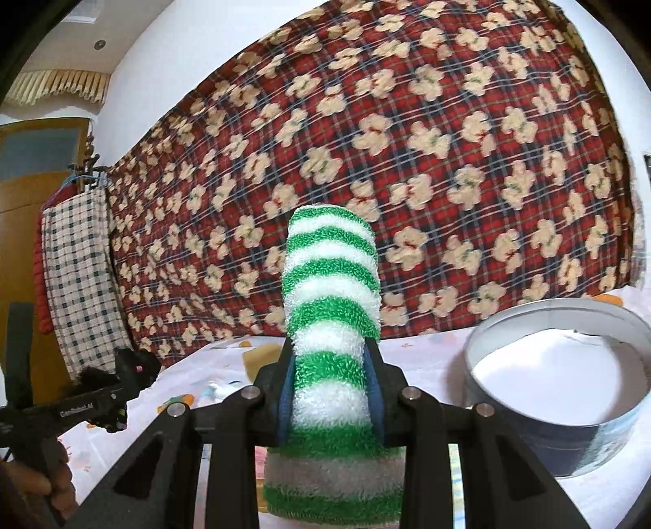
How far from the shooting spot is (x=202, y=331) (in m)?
0.73

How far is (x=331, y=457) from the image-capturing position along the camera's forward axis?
7.0 cm

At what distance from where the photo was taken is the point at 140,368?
0.633 feet

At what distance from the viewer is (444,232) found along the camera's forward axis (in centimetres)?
38.1

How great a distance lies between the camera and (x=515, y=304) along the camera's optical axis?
1.259ft

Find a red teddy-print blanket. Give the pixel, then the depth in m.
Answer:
(407, 143), 0.366 m

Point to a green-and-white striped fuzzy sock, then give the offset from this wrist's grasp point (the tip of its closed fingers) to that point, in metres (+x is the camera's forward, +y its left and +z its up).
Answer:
(332, 305), offset (-0.013, -0.001, 0.025)

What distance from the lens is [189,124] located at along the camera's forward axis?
1.641 ft

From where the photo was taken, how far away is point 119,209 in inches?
29.07

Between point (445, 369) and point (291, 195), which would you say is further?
point (291, 195)

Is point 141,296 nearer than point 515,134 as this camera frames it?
No

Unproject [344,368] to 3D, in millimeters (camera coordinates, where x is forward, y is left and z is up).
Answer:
(94, -6, -34)

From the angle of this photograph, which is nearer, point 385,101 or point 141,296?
point 385,101

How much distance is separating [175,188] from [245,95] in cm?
33.0

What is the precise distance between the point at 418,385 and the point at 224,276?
481 millimetres

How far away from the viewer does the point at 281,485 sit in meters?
0.07

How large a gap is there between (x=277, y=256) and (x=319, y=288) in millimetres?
391

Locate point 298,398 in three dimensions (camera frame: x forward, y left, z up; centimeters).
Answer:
(8.7, 1.1, -4.5)

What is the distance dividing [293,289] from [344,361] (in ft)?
0.17

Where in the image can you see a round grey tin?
[570,391]
